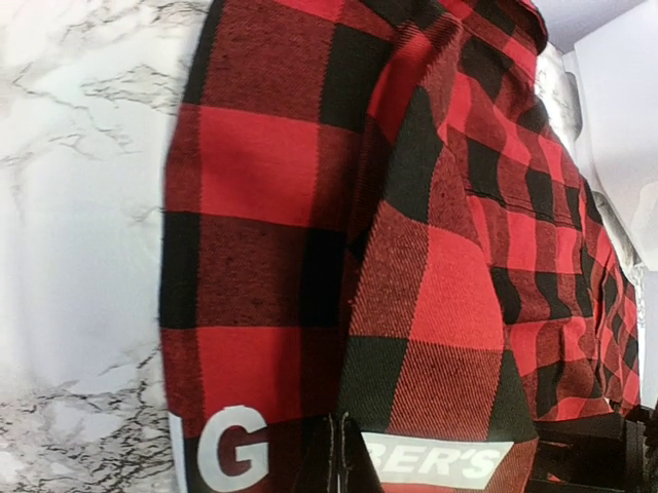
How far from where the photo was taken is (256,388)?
0.120m

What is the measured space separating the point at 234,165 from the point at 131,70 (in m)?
0.062

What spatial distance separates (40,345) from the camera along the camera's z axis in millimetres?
86

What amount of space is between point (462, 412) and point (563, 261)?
0.692 ft

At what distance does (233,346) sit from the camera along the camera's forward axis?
0.116m

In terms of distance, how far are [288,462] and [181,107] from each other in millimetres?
146

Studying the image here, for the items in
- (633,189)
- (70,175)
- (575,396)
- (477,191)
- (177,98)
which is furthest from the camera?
(633,189)

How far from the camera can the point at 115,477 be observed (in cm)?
9.1

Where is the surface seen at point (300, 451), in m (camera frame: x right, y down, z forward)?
(-0.014, 0.081, 0.125)

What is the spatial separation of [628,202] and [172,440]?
0.424 metres

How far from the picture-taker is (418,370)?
0.101 metres

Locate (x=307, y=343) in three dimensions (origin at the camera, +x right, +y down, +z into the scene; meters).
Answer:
(-0.011, 0.035, 0.130)

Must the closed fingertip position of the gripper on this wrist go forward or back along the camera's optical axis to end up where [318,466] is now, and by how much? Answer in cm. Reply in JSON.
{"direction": "back", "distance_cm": 2.7}

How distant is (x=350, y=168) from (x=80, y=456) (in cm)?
15.4

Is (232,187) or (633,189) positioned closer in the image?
(232,187)

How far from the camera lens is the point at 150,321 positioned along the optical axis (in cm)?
10.7

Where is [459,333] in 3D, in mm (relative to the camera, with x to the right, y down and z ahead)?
(40, 26, 106)

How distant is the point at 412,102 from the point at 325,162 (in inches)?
1.67

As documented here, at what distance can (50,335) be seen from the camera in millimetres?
88

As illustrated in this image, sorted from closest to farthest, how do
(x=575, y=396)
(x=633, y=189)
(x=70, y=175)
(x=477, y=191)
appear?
(x=70, y=175), (x=477, y=191), (x=575, y=396), (x=633, y=189)

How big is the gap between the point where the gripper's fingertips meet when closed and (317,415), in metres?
0.040

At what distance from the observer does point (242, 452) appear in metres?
0.114

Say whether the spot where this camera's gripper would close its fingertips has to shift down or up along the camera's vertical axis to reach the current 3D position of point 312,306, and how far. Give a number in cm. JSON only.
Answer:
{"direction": "up", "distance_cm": 3.3}

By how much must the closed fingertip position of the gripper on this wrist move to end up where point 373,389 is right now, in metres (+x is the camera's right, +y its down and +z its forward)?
(0.010, -0.012, 0.005)

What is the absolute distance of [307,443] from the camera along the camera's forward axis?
12.7 centimetres

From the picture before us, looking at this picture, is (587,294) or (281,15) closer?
(281,15)
